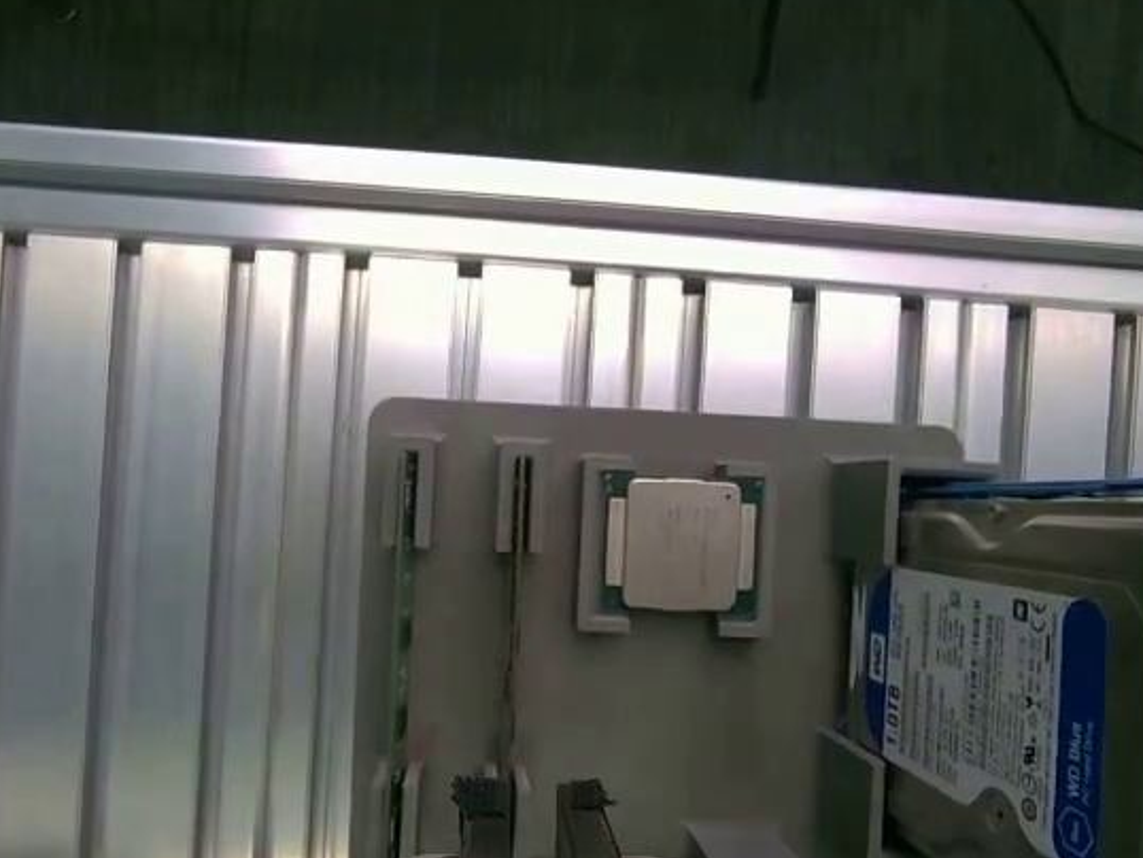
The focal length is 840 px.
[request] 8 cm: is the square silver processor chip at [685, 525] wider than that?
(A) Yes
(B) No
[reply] B
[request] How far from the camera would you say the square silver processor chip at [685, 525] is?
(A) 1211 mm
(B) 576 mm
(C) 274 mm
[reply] C
